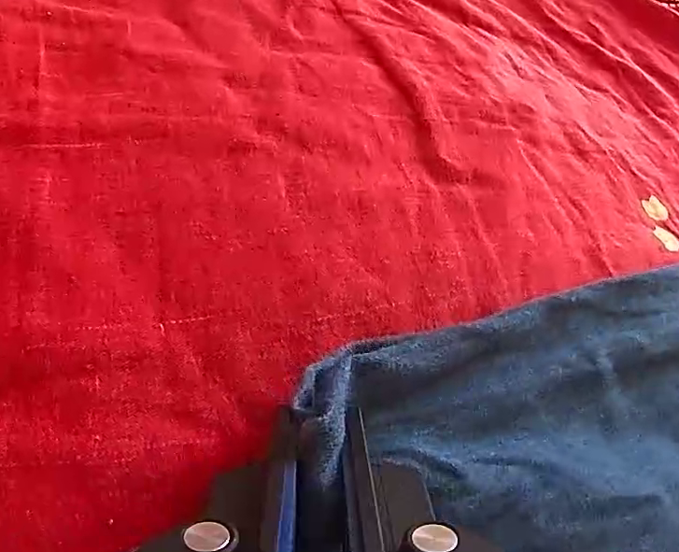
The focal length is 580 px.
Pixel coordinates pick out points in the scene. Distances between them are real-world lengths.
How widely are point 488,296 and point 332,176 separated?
0.060 meters

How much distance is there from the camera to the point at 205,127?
6.83 inches

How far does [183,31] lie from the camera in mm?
202

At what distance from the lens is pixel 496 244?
0.594 feet

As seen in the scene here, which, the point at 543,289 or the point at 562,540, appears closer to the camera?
the point at 562,540

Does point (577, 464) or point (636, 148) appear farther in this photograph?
point (636, 148)

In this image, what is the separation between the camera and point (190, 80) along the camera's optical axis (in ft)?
0.605

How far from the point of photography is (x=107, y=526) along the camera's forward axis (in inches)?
4.18

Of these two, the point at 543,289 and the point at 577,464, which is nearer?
the point at 577,464

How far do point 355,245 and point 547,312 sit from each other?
59 millimetres

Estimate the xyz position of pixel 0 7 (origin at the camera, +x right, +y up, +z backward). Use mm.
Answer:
(-131, 106, -178)

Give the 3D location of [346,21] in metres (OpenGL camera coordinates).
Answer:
(0.004, 0.112, -0.235)

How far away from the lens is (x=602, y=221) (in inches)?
8.11

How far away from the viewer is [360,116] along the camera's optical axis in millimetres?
198

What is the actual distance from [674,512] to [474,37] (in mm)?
230

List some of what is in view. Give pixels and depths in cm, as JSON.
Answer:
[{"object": "red cover", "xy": [137, 137], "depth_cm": 16.4}, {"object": "blue pants", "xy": [586, 417], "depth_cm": 14.0}]

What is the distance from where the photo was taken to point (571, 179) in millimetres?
216

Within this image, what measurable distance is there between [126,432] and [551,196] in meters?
0.166
